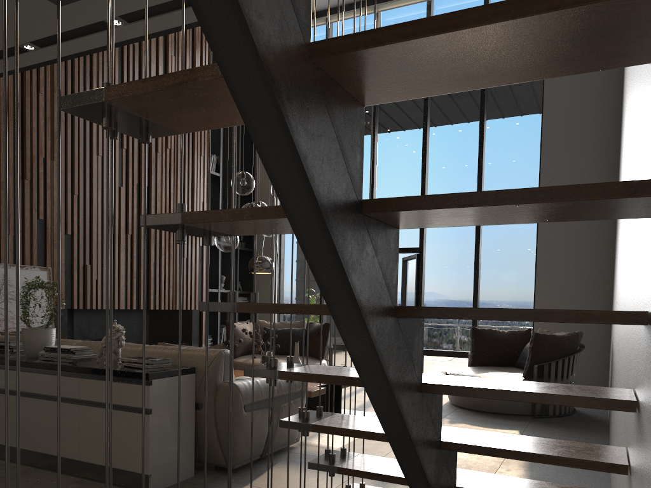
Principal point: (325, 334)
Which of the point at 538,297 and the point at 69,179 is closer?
the point at 69,179

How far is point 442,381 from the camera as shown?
166cm

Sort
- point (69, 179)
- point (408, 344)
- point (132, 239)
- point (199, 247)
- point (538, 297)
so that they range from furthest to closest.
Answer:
point (199, 247), point (538, 297), point (132, 239), point (69, 179), point (408, 344)

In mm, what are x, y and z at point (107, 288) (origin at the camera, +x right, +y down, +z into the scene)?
(-492, -105, 1258)

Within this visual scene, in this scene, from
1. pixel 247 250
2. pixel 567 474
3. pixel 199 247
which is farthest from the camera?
pixel 247 250

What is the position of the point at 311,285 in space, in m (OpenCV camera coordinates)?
(-0.25, -0.85, 9.63)

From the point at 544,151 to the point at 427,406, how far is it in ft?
23.3

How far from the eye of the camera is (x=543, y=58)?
0.92 meters

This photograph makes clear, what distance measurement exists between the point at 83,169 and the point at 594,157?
6427 millimetres

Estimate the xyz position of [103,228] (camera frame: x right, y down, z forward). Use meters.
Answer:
(-2.67, -1.27, 6.68)

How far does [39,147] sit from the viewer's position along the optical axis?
5.88 meters

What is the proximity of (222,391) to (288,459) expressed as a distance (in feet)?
4.98

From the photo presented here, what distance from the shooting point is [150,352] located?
3718 millimetres

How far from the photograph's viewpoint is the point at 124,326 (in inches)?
300

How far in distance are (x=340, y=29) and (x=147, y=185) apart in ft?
14.7

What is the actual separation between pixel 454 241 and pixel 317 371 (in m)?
7.11

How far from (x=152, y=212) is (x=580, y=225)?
5.71 m

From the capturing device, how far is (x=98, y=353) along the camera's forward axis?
3.60 m

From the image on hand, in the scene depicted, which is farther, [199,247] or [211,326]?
[211,326]

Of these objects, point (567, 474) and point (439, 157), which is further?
point (439, 157)

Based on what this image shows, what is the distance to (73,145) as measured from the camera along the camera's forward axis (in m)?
6.25

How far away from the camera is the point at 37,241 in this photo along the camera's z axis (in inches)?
233

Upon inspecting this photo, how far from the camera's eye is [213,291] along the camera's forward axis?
29.4 feet
